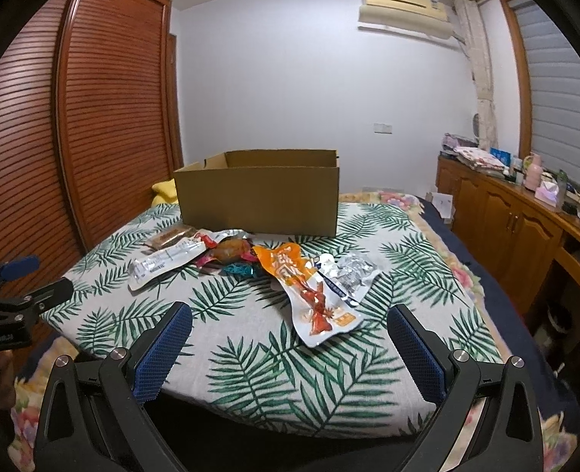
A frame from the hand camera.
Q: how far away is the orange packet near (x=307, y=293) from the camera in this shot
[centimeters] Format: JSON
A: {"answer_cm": 25.6}
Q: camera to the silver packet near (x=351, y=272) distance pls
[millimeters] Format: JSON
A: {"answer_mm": 288}
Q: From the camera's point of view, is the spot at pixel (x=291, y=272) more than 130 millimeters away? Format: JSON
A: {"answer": true}
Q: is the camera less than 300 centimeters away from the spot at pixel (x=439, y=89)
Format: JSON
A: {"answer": true}
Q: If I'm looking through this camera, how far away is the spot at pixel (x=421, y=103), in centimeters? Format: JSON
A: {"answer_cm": 168.3}
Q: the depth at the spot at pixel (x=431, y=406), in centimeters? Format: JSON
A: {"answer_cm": 13.6}
